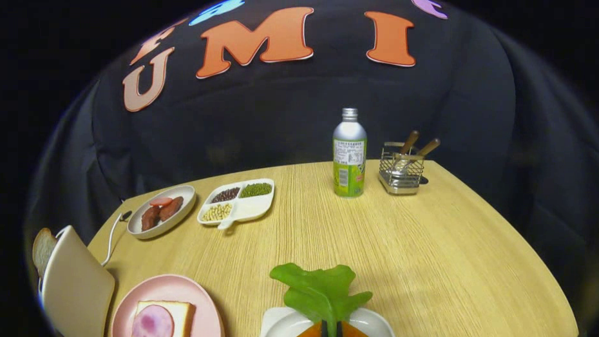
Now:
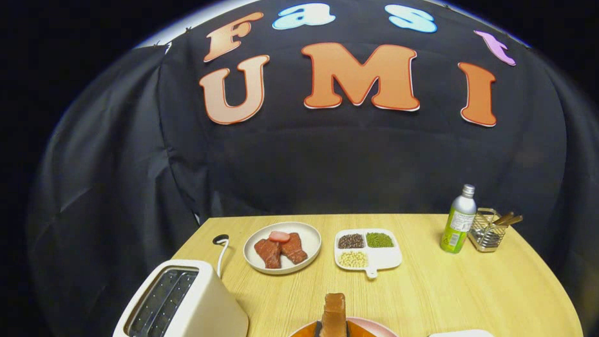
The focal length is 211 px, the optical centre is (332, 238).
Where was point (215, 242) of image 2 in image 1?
[122, 219]
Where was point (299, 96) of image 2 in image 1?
[194, 71]
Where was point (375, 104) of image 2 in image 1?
[264, 60]
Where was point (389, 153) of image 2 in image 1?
[282, 103]
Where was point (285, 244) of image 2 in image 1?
[163, 208]
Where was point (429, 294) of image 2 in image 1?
[295, 247]
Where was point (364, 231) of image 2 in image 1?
[245, 183]
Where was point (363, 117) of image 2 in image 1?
[254, 75]
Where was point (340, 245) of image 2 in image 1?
[212, 200]
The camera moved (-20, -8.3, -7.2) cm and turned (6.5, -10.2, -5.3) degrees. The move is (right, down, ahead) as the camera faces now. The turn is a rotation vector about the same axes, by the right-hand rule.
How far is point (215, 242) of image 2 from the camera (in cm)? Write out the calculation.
Match in image 1: (122, 219)
Lens distortion: too large to triangulate
Depth ~ 56.7 cm
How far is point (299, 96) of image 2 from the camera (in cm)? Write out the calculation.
Match in image 1: (194, 71)
Lens distortion: too large to triangulate
Depth ~ 52.1 cm
